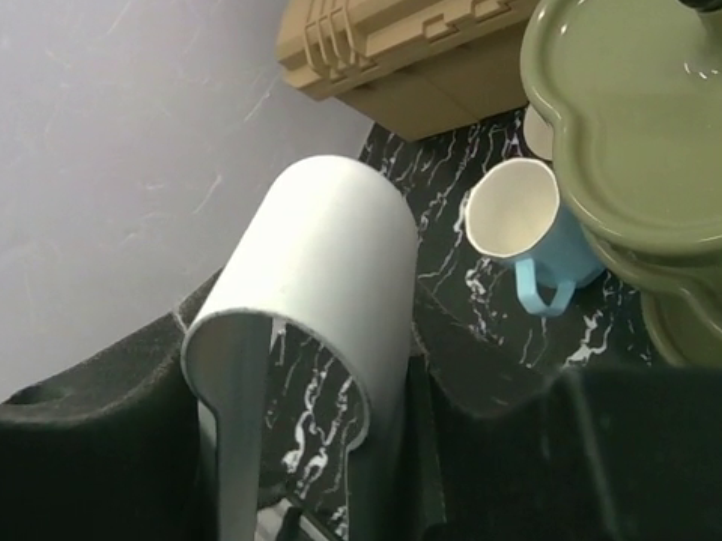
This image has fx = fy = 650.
<question>Should the end effector go left or right so it's aligned with the blue mug seen at (525, 233)?</question>
<answer>Right</answer>
<question>From the fingertips, how far forward (along the gripper axis) is the blue mug seen at (525, 233)?</question>
<answer>20.2cm</answer>
